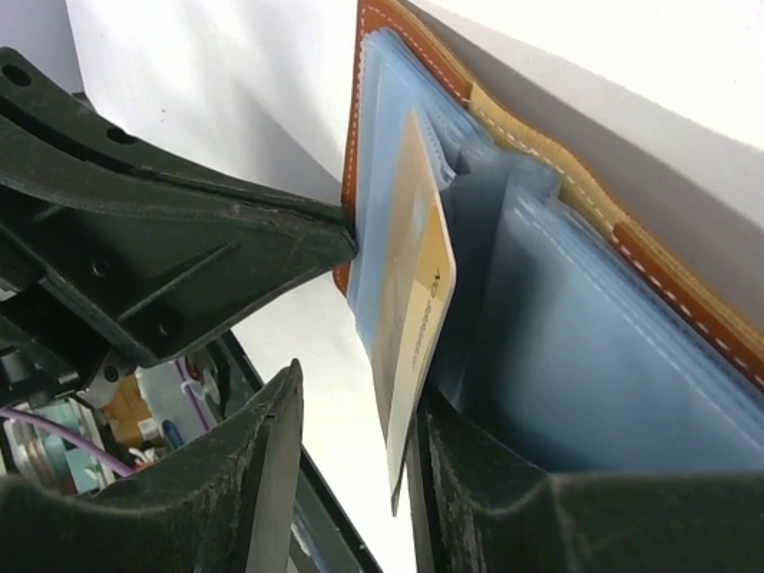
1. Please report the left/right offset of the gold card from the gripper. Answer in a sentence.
I need to move sideways to line up with the gold card, and the move is 0.6 inches to the right.
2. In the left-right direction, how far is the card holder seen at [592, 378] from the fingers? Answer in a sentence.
To be in line with the card holder seen at [592, 378], the fingertips should slide 1.8 inches to the right.
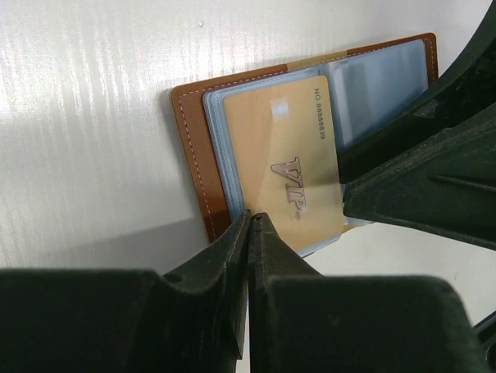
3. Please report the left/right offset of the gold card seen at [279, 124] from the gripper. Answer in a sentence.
I need to move sideways to line up with the gold card, and the move is 0.5 inches to the right.
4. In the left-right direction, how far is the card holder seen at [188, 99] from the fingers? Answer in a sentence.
To be in line with the card holder seen at [188, 99], the fingertips should slide 1.0 inches to the left.
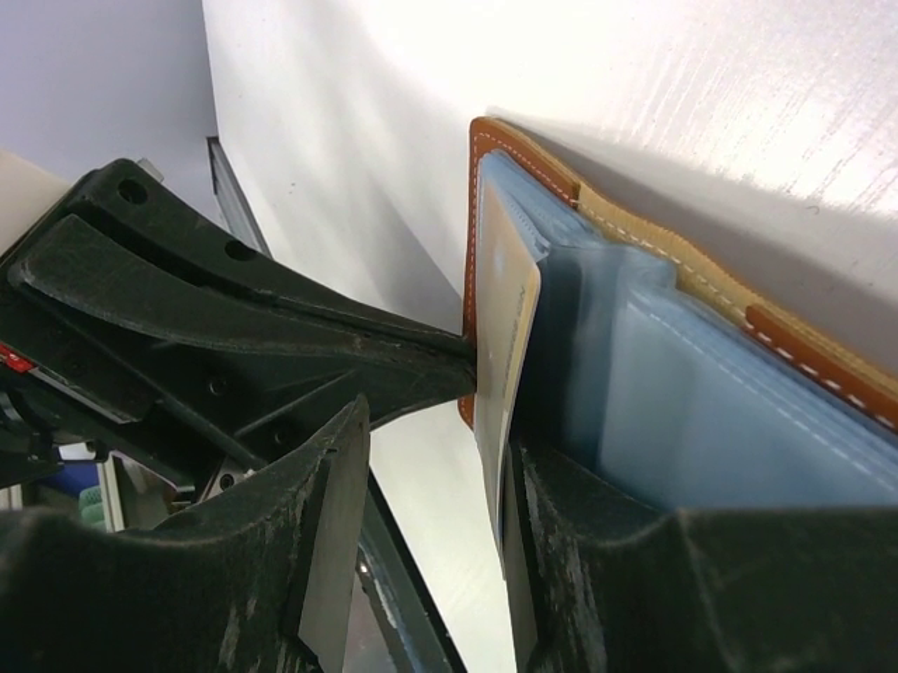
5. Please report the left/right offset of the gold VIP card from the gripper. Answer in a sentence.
I need to move sideways to line up with the gold VIP card, and the move is 0.7 inches to the right.
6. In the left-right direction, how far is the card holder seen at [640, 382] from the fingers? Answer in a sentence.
To be in line with the card holder seen at [640, 382], the fingertips should slide 1.5 inches to the right.
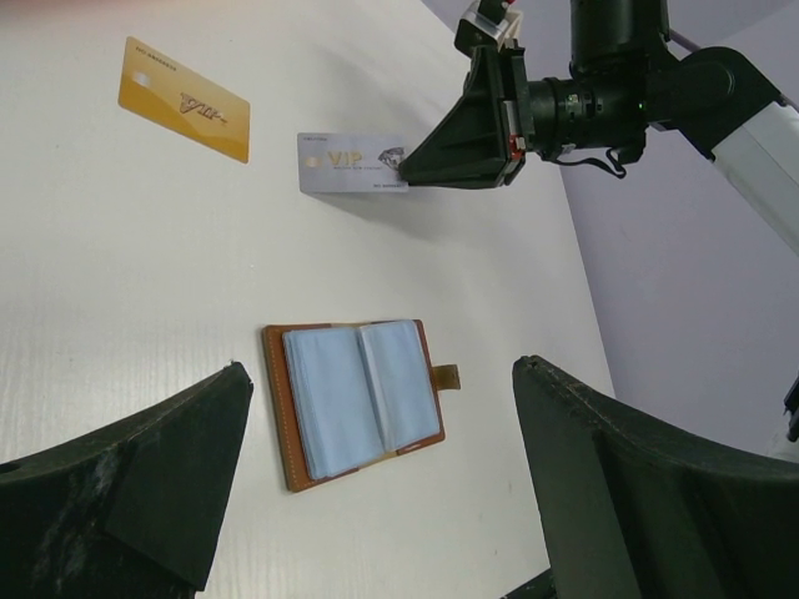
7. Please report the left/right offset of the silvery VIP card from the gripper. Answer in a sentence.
I need to move sideways to line up with the silvery VIP card, and the move is 1.8 inches to the left.
